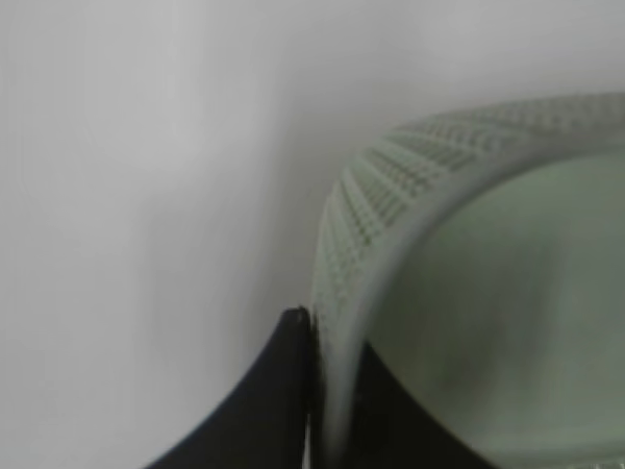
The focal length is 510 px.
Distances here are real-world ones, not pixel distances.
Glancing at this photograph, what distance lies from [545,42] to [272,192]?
3.95 inches

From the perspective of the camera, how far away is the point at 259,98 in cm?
16.2

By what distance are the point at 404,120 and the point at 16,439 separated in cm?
18.2

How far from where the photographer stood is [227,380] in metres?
0.192

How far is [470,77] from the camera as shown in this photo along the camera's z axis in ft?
0.543

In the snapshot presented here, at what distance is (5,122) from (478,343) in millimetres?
161

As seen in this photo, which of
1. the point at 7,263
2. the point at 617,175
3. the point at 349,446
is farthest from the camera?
the point at 7,263

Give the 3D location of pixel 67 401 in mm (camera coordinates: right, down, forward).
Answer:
(-89, 61, 190)

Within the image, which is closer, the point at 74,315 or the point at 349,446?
the point at 349,446

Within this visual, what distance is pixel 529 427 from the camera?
170mm

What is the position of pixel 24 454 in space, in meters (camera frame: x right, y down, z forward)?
(-0.108, 0.083, 0.195)

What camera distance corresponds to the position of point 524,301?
154 mm

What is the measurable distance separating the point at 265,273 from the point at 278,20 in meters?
0.084

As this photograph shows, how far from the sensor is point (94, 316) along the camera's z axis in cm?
18.0

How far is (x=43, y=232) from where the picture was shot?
0.170 metres

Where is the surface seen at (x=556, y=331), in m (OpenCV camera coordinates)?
(0.074, 0.030, 0.159)

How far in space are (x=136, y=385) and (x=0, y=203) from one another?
7.8 cm

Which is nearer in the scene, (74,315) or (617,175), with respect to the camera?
(617,175)

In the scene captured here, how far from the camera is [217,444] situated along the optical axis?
2.73 inches

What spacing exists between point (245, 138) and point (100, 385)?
105mm

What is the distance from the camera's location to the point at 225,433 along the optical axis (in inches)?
2.85

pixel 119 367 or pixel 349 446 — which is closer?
pixel 349 446

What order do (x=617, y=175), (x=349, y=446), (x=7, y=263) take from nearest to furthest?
(x=349, y=446), (x=617, y=175), (x=7, y=263)
